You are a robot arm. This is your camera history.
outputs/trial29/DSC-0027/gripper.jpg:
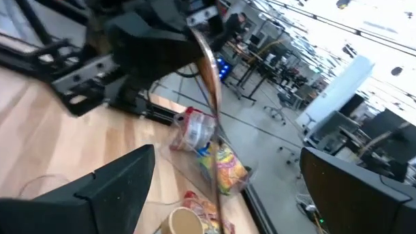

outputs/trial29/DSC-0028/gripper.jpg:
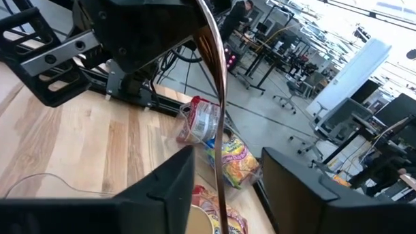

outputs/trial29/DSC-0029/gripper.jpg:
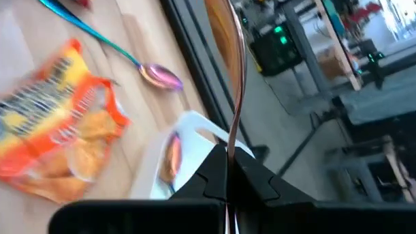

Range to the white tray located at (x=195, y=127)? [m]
0.27 meters.

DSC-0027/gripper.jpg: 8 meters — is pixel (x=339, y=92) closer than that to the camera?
Yes.

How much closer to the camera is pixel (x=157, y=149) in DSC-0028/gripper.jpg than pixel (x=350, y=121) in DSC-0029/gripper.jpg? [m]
3.05 meters.

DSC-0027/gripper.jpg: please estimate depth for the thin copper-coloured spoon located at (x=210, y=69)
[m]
0.15 meters.

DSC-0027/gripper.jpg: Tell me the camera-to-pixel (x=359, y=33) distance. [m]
4.56 meters.

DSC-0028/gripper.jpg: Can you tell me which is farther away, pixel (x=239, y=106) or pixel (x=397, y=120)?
Pixel (x=239, y=106).

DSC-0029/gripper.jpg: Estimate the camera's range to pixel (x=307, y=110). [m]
3.05 meters.

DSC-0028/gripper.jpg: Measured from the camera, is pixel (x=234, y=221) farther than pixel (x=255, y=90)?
No.

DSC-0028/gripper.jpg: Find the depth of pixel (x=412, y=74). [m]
4.15 meters.

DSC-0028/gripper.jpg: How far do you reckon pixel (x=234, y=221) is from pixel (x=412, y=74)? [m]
5.44 meters.

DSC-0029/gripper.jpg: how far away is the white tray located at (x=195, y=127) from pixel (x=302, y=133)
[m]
3.15 meters.

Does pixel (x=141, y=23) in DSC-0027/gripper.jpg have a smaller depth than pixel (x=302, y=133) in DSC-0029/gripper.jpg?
Yes.

